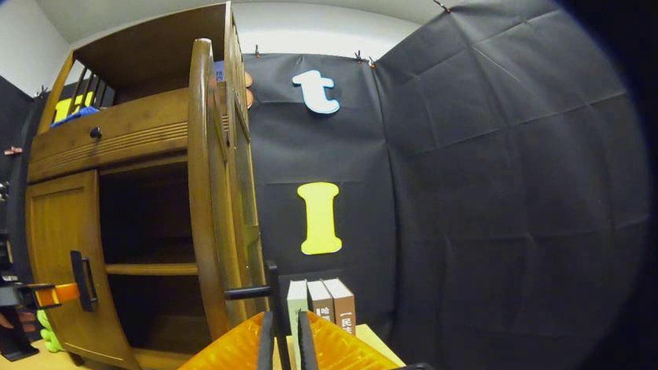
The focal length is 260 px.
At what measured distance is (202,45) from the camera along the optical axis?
133mm

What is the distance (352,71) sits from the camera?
124.5 centimetres

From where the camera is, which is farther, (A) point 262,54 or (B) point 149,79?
(A) point 262,54

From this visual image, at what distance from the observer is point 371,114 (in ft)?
3.888

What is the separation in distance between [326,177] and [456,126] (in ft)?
1.906

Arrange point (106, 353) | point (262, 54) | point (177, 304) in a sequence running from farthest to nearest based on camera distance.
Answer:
point (262, 54)
point (177, 304)
point (106, 353)

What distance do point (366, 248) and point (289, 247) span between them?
33.5cm

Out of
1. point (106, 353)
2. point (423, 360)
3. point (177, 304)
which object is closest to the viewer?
point (106, 353)

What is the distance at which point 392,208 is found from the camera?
1105 millimetres

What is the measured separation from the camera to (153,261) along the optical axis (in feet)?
1.354

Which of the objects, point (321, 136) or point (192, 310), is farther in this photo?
point (321, 136)

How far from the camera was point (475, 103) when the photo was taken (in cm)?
72.3

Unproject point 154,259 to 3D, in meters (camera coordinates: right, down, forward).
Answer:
(-0.380, 0.187, 0.430)

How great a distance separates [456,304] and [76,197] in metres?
1.182

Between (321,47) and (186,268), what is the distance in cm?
146.7

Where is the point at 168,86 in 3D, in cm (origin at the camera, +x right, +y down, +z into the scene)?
(-60.9, -46.7, 77.3)

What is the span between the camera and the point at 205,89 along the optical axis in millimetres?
129

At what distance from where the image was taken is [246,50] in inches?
46.24

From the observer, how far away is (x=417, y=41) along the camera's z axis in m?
0.917

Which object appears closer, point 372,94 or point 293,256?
point 293,256

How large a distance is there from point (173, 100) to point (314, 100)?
79.5 cm

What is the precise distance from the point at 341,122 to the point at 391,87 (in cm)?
34.4

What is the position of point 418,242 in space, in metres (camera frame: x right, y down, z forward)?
(0.380, 0.259, 0.972)
